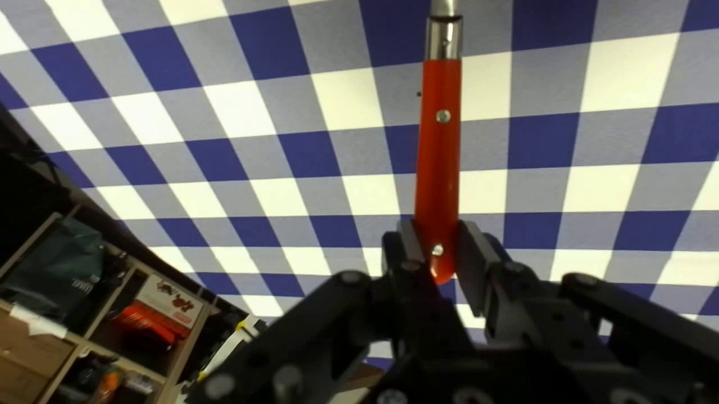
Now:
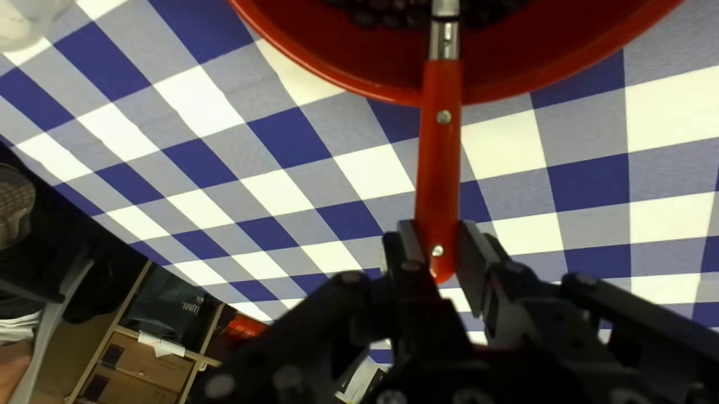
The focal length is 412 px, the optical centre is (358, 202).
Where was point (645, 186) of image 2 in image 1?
[586, 151]
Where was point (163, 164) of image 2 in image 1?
[120, 53]
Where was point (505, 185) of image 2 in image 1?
[466, 132]
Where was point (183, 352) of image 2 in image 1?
[64, 334]
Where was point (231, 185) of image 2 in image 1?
[192, 92]
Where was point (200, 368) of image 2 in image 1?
[80, 353]
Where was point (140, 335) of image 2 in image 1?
[14, 308]
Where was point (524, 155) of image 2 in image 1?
[492, 101]
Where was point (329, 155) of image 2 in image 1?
[308, 71]
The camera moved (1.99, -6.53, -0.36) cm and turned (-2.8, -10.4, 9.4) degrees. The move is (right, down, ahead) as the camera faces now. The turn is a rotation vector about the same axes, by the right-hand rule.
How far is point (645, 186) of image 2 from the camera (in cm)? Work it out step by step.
Match in image 1: (586, 151)
Lens distortion: small
With the camera's turn undone = (586, 151) rotated by (2.8, 10.4, -9.4) degrees = (683, 74)
Parallax in y = 74 - 186 = -112 px
Pixels from centre = 74 - 202 = -128 px
Depth = (focal length * move down - pixels from centre * move ahead) / parallax = (412 * (-6.53) - (-128) * (-0.36)) / (-112) = (-2690.36 - 46.08) / (-112) = -2736.44 / (-112) = 24.4 cm
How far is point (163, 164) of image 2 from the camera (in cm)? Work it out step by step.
Match in image 1: (120, 53)
Lens distortion: small
With the camera's turn undone = (120, 53) rotated by (2.8, 10.4, -9.4) degrees = (188, 76)
Parallax in y = 76 - 164 = -88 px
Pixels from centre = 76 - 202 = -126 px
Depth = (focal length * move down - pixels from centre * move ahead) / parallax = (412 * (-6.53) - (-126) * (-0.36)) / (-88) = (-2690.36 - 45.36) / (-88) = -2735.72 / (-88) = 31.1 cm
